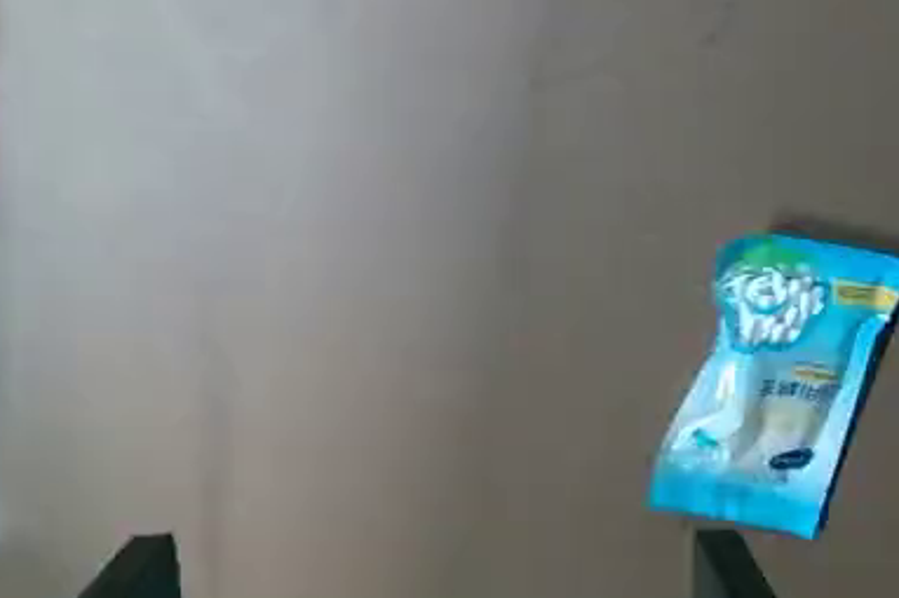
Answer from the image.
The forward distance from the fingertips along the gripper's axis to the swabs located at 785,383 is 29.7cm.
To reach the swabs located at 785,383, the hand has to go right.
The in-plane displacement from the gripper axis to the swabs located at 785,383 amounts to 15.4cm right and 6.0cm down.
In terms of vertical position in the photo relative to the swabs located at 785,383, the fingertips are further down.
